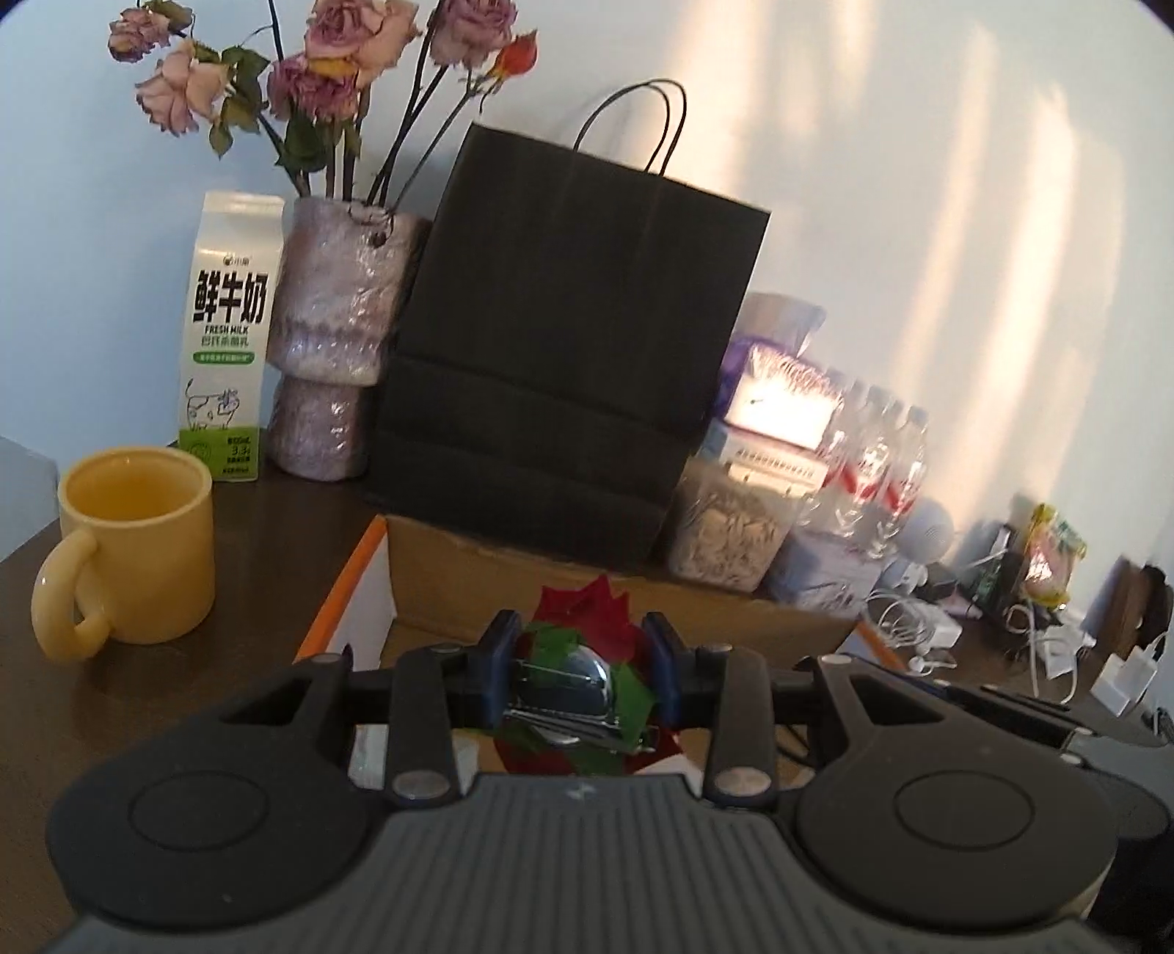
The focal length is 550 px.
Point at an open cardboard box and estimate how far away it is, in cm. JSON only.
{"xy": [469, 573], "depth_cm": 30.8}
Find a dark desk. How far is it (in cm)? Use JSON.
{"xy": [243, 587], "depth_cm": 29.4}
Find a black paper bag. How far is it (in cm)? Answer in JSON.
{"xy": [566, 374], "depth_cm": 42.9}
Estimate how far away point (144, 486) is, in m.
0.252
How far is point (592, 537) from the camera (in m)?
0.476
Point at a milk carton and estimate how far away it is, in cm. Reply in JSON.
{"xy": [226, 337], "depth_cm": 34.4}
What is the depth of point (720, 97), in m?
0.439
